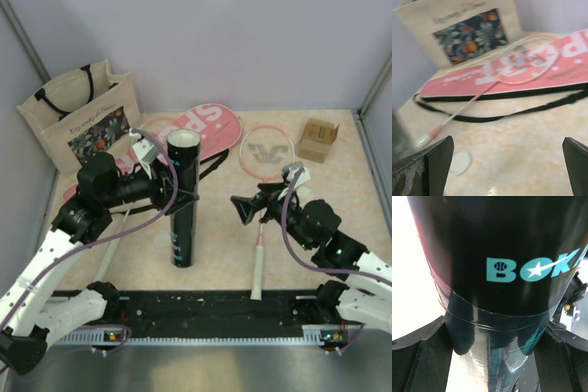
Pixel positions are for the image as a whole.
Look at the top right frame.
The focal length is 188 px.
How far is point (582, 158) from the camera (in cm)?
11.1
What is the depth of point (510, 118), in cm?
50.5
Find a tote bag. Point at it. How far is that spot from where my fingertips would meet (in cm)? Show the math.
Where the fingertips would meet: at (508, 141), depth: about 14.9 cm
Tote bag: at (455, 24), depth: about 60.1 cm
Forward = object depth - fingertip depth = 60.1 - 14.9 = 45.2 cm
Right of the fingertips: about -18.3 cm
Down from the fingertips: about -31.8 cm
Total distance = sqrt(forward^2 + right^2 + down^2) = sqrt(45.2^2 + (-18.3)^2 + (-31.8)^2) = 58.2 cm
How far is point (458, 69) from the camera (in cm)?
70.5
